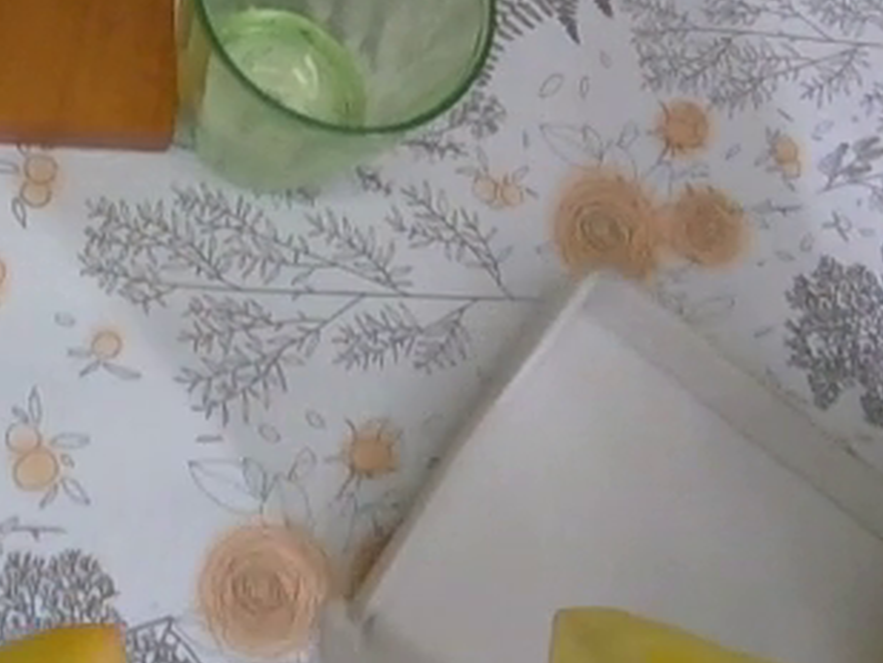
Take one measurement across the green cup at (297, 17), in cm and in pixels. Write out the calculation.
Physical size ≈ 8.4 cm
Edges: (181, 17), (492, 17)
Size in pixels = 492 - 181 = 311 px
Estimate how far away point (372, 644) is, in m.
0.343
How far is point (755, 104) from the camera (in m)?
0.431
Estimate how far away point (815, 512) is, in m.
0.394
